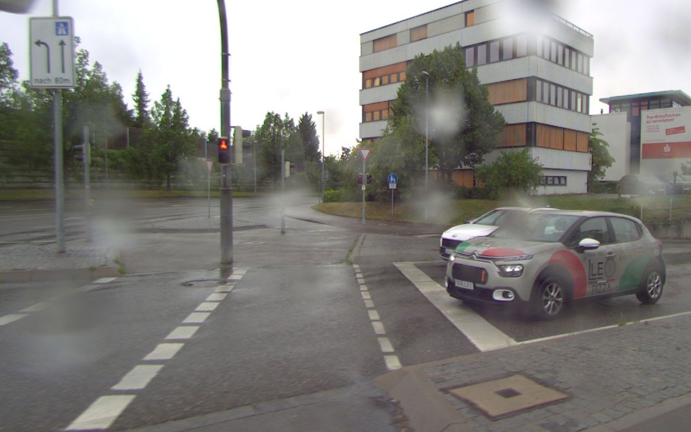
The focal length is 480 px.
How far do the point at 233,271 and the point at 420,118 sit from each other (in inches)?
872

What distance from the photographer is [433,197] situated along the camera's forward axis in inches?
1143

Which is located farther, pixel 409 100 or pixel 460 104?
pixel 409 100

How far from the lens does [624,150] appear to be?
59.3 meters

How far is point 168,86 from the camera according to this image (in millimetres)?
55269

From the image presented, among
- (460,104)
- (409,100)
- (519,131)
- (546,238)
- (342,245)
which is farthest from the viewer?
(519,131)

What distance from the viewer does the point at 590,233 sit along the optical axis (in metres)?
7.21

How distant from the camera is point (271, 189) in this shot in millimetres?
78910

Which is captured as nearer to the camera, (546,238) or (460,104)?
(546,238)

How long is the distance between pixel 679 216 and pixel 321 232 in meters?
21.2

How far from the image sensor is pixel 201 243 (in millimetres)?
14102

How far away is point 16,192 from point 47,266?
33.9 m

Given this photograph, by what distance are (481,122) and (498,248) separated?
25.9 metres

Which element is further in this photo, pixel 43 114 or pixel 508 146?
pixel 43 114

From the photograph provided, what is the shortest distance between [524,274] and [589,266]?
4.21 feet

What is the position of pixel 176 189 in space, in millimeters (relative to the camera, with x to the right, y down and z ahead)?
(-19327, -2952, 56694)

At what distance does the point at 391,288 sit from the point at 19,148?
35.0 meters

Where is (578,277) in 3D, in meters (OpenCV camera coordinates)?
(3.34, 0.85, 6.57)

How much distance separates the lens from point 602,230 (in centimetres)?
692

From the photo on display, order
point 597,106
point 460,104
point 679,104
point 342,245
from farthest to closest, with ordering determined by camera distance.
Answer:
point 597,106
point 679,104
point 460,104
point 342,245

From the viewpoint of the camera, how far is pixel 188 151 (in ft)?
215

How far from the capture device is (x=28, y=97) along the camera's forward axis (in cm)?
3479

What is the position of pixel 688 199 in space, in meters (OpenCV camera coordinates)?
(20.22, -0.95, 26.30)
